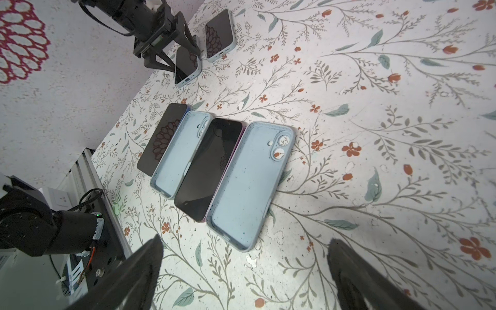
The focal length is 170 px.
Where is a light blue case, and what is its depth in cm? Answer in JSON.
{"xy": [241, 199], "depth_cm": 22.0}
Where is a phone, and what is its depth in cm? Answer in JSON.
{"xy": [219, 28], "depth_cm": 41.2}
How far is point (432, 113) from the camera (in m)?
0.168
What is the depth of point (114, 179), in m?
0.381
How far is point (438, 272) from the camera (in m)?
0.128
